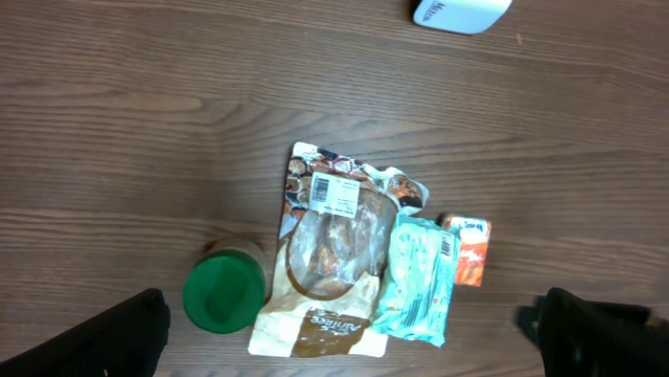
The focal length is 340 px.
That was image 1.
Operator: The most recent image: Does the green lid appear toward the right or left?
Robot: Left.
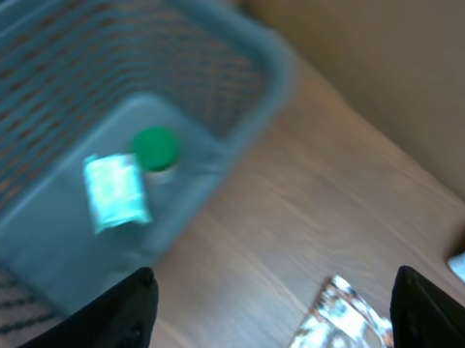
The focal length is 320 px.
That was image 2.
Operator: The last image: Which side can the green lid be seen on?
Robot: Left.
